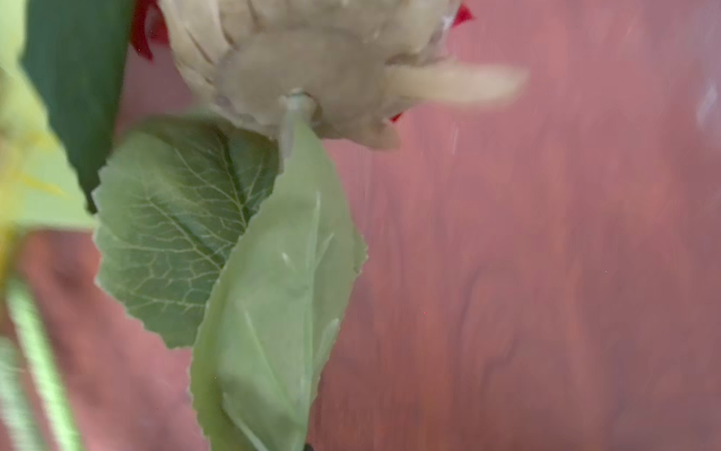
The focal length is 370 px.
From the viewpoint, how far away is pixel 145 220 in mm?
96

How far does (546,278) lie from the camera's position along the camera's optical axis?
0.193 metres

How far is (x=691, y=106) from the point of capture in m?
0.249

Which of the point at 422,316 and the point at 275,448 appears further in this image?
the point at 422,316

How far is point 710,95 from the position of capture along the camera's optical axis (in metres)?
0.255

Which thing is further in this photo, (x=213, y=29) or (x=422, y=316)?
(x=422, y=316)

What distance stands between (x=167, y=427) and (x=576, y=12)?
0.997ft

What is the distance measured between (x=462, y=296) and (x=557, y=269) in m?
0.049

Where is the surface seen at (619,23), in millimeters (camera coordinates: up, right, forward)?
(109, 145, 261)

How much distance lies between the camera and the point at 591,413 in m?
0.175

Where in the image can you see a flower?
(318,34)

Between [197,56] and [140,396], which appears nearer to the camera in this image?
[197,56]

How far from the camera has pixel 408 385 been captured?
6.29 inches

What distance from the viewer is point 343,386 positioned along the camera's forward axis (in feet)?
0.501

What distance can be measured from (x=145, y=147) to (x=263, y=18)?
0.052 meters

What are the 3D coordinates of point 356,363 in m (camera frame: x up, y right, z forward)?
(-0.056, -0.003, 0.157)

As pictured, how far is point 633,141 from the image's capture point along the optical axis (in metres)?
0.232

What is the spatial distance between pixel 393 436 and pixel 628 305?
0.412 ft
